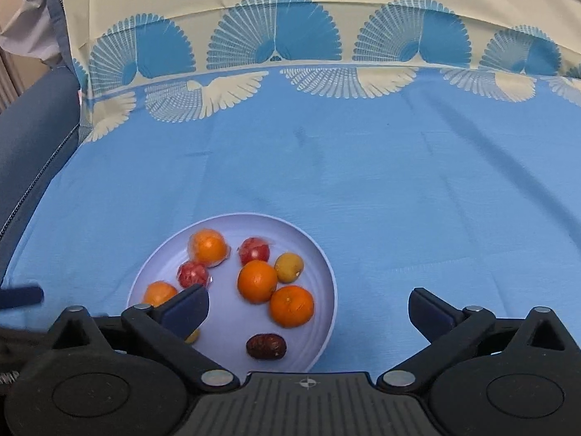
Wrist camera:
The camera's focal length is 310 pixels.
Query: As a shutter curtain closes across the frame starting from the left, which is hidden last, the blue padded armrest at pixel (51, 115) or the orange at pixel (291, 303)?
Result: The orange
Query: If the orange at pixel (291, 303) and the blue padded armrest at pixel (51, 115) were both pushed rightward across the camera's view, which of the blue padded armrest at pixel (51, 115) or the orange at pixel (291, 303) would be in the lead?
Result: The orange
Query: With image rows numbered from the top starting at zero, is the row number of the dark brown wrinkled fruit at pixel (262, 346) larger than that of the blue padded armrest at pixel (51, 115)?
Result: Yes
Query: Suppose you tipped the photo onto its side so its top edge faced right. Which of the blue padded armrest at pixel (51, 115) or the orange at pixel (291, 303) would sit nearer the left edge?
Result: The orange
